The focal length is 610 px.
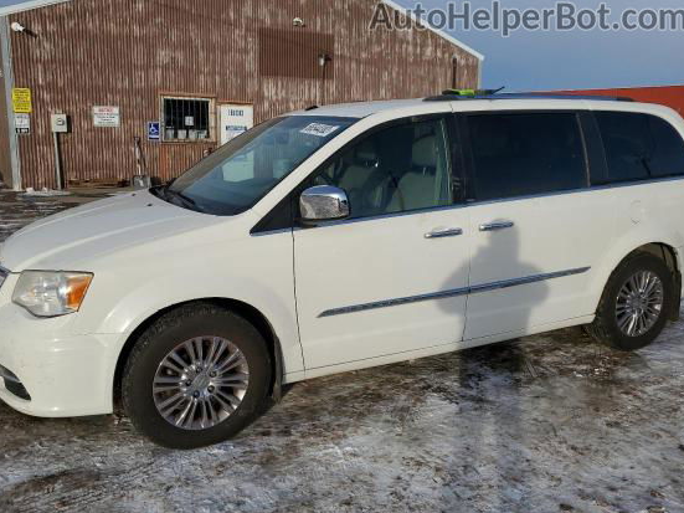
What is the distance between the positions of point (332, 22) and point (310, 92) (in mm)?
2138

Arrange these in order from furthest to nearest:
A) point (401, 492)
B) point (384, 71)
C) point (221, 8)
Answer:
point (384, 71) → point (221, 8) → point (401, 492)

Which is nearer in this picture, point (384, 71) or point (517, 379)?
point (517, 379)

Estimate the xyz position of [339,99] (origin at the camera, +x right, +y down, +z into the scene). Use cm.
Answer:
(-8, -495, 1943)

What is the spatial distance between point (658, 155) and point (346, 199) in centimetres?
281

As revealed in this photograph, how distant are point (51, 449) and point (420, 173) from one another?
262cm

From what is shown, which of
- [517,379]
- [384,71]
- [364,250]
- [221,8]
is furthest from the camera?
[384,71]

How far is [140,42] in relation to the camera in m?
15.8

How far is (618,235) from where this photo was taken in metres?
4.44

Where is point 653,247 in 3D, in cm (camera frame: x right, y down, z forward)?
(238, -7, 473)

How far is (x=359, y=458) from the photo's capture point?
10.5ft

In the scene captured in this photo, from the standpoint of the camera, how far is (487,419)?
12.0 ft

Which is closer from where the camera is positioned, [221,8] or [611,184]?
[611,184]

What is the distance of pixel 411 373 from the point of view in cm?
436

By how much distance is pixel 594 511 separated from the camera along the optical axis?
2790mm

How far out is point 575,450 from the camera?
3.31 meters

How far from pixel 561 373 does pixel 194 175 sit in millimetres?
2956

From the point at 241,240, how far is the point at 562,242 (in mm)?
2248

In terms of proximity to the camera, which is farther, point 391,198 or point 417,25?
point 417,25

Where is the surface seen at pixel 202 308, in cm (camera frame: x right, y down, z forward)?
(-72, 27, 318)

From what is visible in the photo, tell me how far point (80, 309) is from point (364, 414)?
5.72 ft

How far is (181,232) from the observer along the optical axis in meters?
3.17

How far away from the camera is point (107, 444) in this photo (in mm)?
3331
